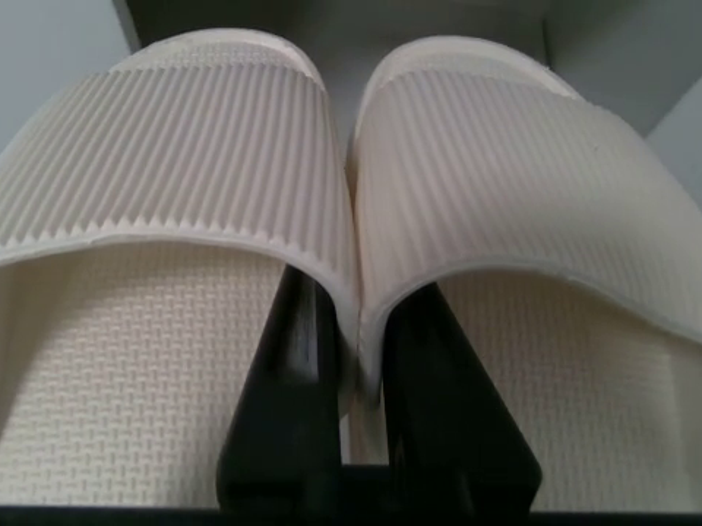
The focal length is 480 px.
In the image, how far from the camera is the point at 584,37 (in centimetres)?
35.7

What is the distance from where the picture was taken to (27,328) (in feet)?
0.385

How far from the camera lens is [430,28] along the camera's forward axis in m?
0.452

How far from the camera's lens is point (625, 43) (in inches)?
11.95

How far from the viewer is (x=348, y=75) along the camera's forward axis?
0.426 metres

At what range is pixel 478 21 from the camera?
1.500 ft
